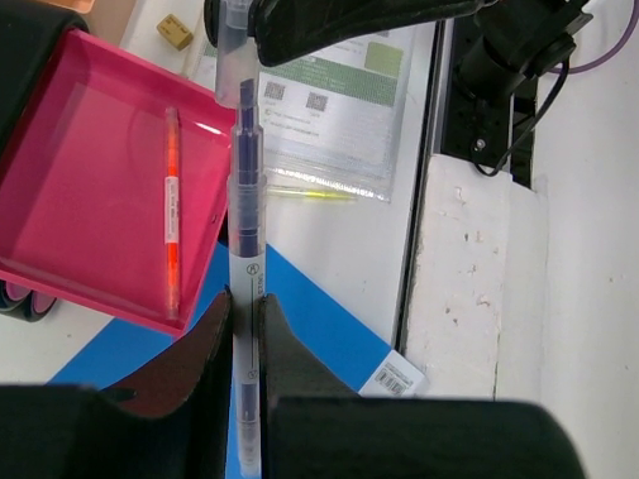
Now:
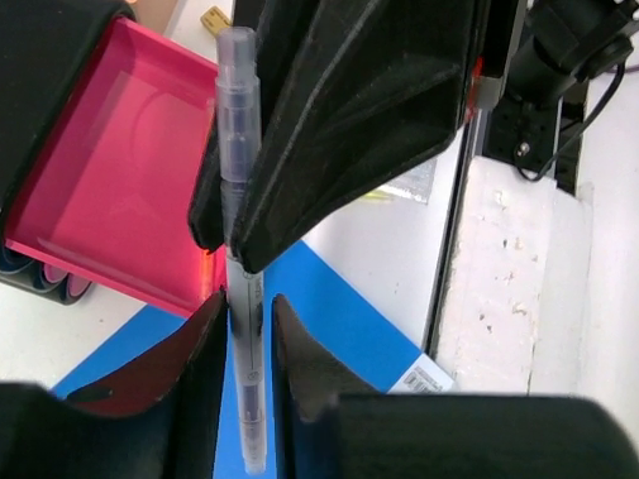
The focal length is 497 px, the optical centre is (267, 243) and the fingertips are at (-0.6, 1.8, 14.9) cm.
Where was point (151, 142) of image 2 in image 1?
[111, 153]
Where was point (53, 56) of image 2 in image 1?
[5, 70]
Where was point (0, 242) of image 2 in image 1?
out of view
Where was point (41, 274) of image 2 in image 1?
[2, 293]
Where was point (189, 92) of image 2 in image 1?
[146, 102]
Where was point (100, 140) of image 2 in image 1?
[58, 154]
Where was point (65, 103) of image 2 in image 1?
[19, 116]
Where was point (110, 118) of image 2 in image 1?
[67, 130]
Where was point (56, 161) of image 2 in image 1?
[13, 176]
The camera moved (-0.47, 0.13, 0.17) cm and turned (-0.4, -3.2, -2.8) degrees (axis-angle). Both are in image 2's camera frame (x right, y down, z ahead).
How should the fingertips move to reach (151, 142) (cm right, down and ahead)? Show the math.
Same point in image 1: (111, 153)
Lens distortion: small
Without the rotation = (111, 153) rotated by (0.4, 3.2, 2.8) degrees = (145, 144)
Shift in x = 145 - 151 = -6 px, too small to triangulate
Depth by eye: about 35.2 cm
Right of the camera = (x - centre x) * depth / focal length = (151 - 267) * 35.2 / 497 = -8.2 cm
Down from the camera = (y - centre y) * depth / focal length = (142 - 243) * 35.2 / 497 = -7.2 cm
From the fingertips = (right, down, depth) - fingertips = (-8.2, -7.2, 35.2) - (-0.6, 1.8, 14.9) = (-7.6, -9.0, 20.3) cm
Between the fingers? no
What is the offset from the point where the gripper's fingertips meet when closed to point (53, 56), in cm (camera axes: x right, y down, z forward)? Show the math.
Same point in image 1: (5, 70)
Lens distortion: small
Without the rotation = (5, 70) rotated by (0.4, 3.2, 2.8) degrees = (47, 59)
Shift in x = 47 - 53 = -6 px, too small to triangulate
Depth by eye: about 29.8 cm
Right of the camera: about -13.0 cm
Down from the camera: about -11.4 cm
From the fingertips = (right, down, depth) - fingertips = (-13.0, -11.4, 29.8) - (-0.6, 1.8, 14.9) = (-12.4, -13.2, 14.9) cm
Between the fingers? no
